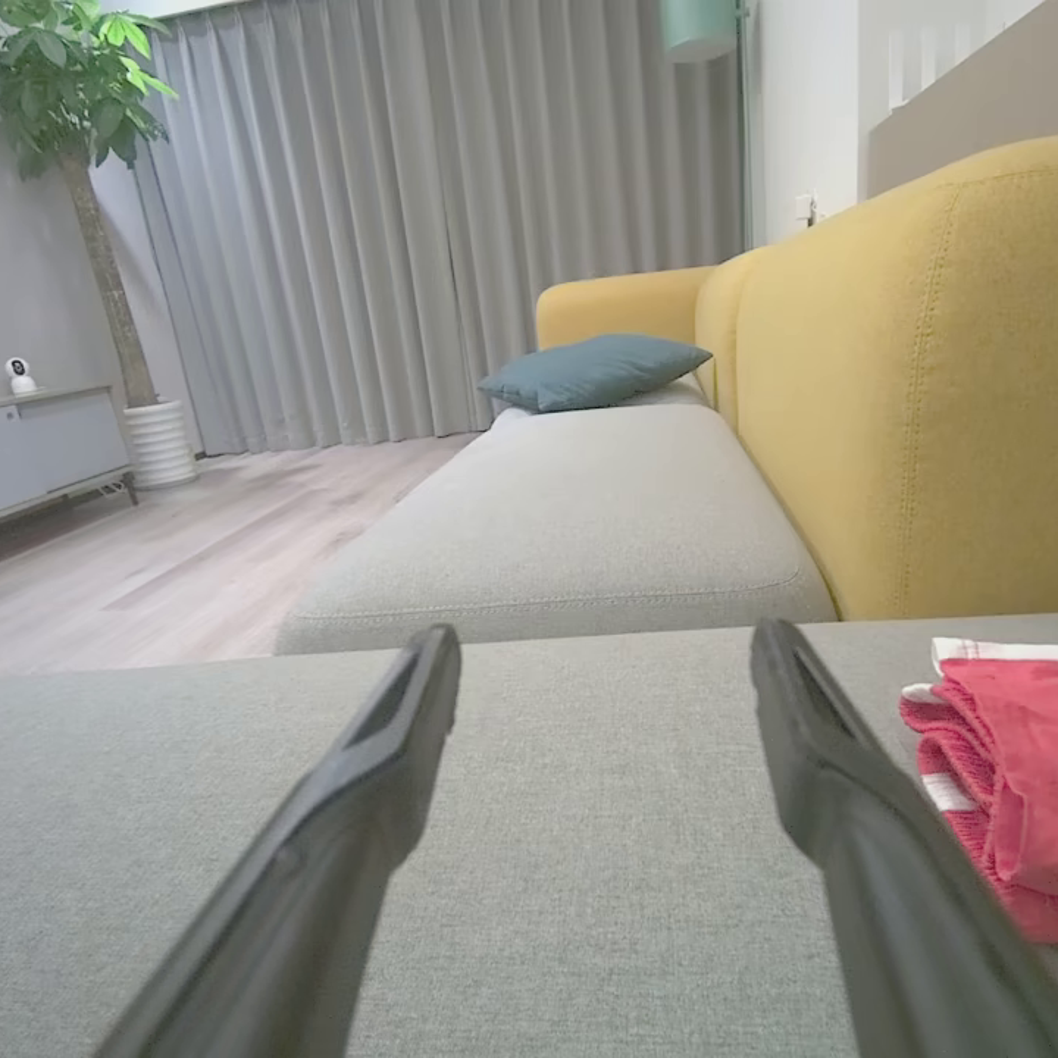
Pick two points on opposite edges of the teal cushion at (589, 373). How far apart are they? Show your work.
True size ≈ 52.2 cm
Edges: (494, 397), (697, 348)
Size in pixels = √((697 - 494)² + (397 - 348)²) = 209 px
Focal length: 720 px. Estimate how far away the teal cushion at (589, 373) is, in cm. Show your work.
Distance = focal length · true size / size in pixels = 720 · 52.2 / 209 = 179.8 cm
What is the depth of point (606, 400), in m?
1.729
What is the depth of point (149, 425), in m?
3.118
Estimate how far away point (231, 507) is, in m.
2.700
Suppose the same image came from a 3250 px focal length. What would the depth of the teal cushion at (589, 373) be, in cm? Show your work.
Distance = focal length · true size / size in pixels = 3250 · 52.2 / 209 = 811.7 cm
